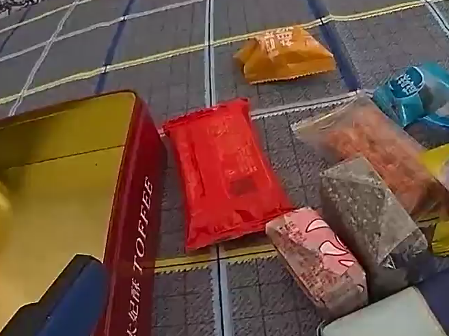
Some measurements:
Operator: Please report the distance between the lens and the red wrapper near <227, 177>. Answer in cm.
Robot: 22.3
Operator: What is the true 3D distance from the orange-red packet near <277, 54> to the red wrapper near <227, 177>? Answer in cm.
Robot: 10.2
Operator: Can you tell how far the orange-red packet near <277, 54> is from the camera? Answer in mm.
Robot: 284
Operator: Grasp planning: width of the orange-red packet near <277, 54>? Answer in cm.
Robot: 3.6
